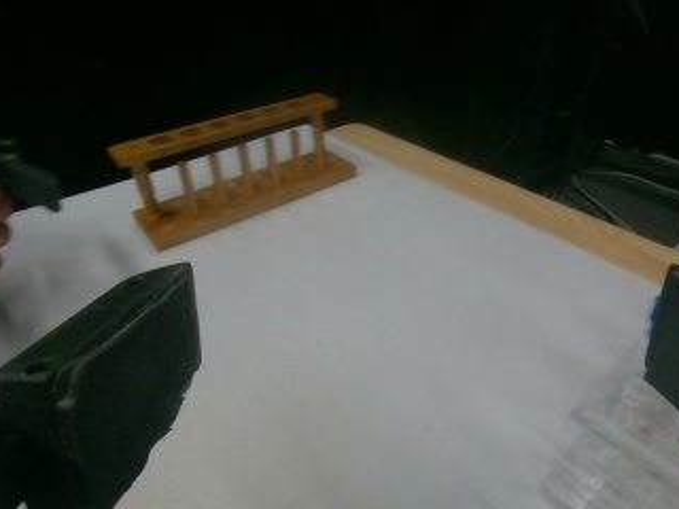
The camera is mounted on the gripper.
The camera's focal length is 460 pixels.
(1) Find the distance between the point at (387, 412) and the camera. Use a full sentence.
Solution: The scene depth at the point at (387, 412) is 0.290 meters.
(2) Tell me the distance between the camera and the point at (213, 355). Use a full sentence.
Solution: The scene depth at the point at (213, 355) is 0.340 meters.
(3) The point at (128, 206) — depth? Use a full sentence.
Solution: The z-distance from the camera to the point at (128, 206) is 0.528 meters.
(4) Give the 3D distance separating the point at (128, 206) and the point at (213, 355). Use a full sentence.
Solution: The vector from the point at (128, 206) to the point at (213, 355) has a length of 0.267 meters.
